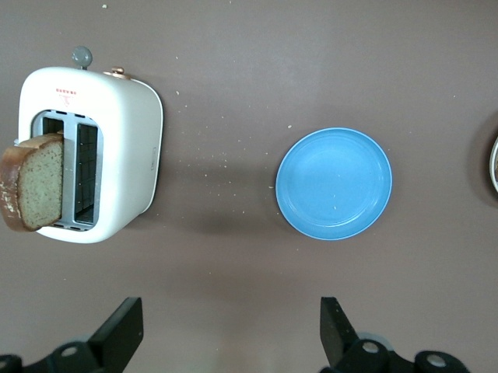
Say someone nudges the toaster straight toward the middle of the picture. Would it slide right or left?
Answer:
right
Is the toaster most distant from the left or right edge of the photo?
Answer:
right
The blue plate at (334, 176) never gets reached by a sideways scan starting at the image centre if the scan goes which way, right or left?
Answer:
left
